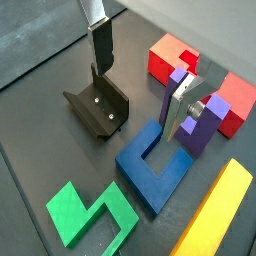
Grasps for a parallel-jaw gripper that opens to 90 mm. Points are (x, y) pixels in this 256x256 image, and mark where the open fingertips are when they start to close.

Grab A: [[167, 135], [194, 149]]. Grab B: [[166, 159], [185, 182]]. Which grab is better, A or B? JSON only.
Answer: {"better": "B", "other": "misses"}

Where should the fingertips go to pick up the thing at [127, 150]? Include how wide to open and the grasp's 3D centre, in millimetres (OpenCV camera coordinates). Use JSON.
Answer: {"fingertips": [[157, 170], [175, 200]], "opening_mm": 50, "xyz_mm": [74, 78, 282]}

